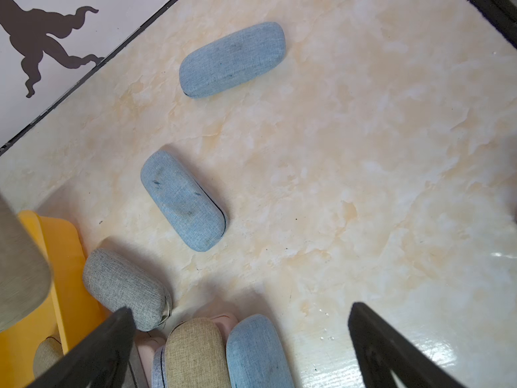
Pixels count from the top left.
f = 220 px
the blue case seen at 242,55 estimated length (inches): 6.3
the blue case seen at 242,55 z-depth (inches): 11.9
